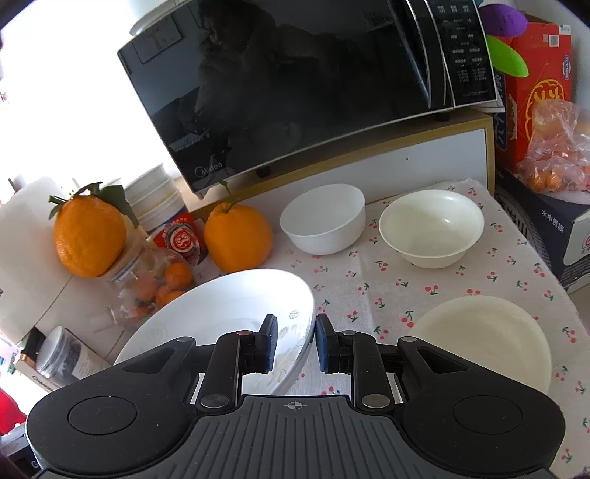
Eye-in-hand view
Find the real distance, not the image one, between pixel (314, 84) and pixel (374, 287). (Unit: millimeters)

238 millimeters

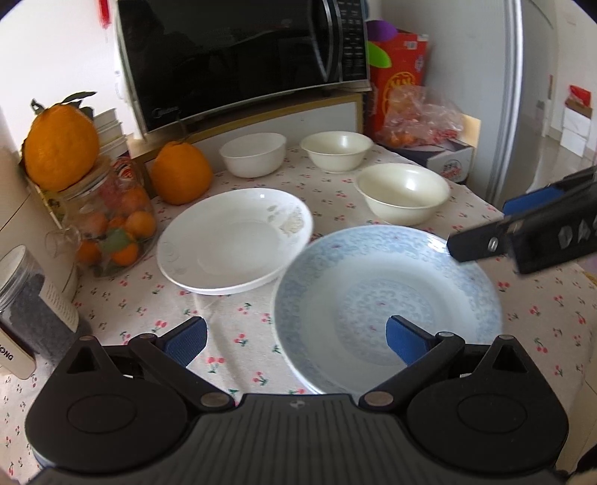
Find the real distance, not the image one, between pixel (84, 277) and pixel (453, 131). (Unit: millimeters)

896 millimeters

